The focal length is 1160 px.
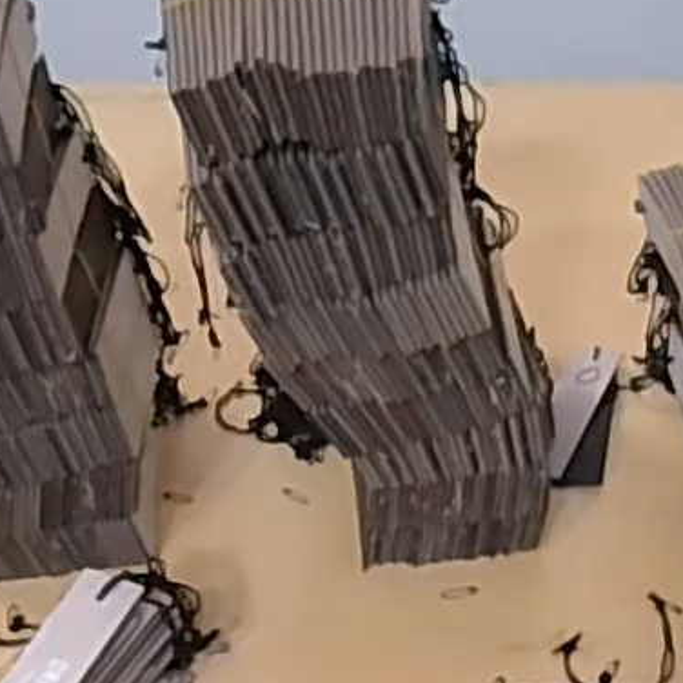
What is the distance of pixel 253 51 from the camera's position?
42.7 cm

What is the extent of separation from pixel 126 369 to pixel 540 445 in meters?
0.212

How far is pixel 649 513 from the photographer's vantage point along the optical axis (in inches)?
24.58

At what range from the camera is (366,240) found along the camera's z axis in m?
0.465

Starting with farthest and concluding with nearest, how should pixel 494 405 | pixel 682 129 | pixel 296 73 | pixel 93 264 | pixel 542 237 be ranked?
pixel 682 129 > pixel 542 237 > pixel 93 264 > pixel 494 405 > pixel 296 73

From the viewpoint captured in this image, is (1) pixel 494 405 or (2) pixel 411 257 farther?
(1) pixel 494 405

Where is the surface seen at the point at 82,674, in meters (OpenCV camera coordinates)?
(-0.106, 0.136, 0.468)

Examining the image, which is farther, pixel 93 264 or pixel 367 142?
pixel 93 264

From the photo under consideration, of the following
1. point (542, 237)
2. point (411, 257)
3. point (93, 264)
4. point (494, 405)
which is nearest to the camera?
point (411, 257)

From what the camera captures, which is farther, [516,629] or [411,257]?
[516,629]

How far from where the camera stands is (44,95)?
0.579 m

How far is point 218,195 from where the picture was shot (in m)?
0.444

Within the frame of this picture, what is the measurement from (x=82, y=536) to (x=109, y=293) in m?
0.127

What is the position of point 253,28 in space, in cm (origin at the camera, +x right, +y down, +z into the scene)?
(-3.2, -11.5, 44.4)

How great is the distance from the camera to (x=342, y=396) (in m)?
0.518

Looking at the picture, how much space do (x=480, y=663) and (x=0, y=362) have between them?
0.870ft

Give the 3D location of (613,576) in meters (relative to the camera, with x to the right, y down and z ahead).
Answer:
(0.138, 0.119, 0.578)

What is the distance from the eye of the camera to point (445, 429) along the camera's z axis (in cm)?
54.0

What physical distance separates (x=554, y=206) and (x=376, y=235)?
50.4 cm

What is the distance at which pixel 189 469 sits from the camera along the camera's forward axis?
2.252 ft

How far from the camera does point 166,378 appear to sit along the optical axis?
752 millimetres

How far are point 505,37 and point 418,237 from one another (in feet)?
6.429

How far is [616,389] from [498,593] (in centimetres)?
19.6
